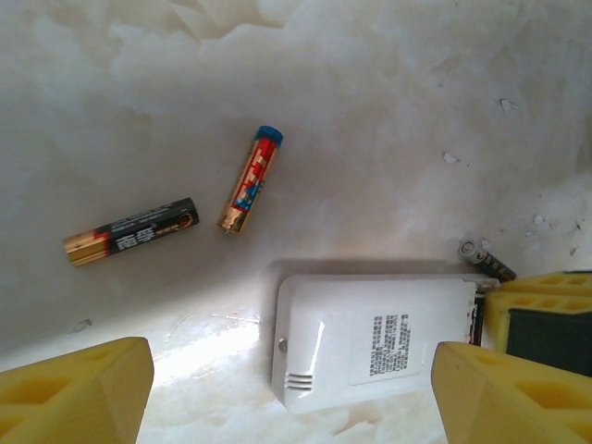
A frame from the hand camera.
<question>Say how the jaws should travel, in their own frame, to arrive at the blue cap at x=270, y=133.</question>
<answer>0.9 centimeters to the left; 4.3 centimeters up; 6.9 centimeters forward</answer>
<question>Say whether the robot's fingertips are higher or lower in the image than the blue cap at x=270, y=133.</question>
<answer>lower</answer>
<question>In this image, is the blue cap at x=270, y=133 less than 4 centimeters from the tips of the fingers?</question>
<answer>no</answer>
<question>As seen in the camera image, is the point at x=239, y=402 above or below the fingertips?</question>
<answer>below</answer>
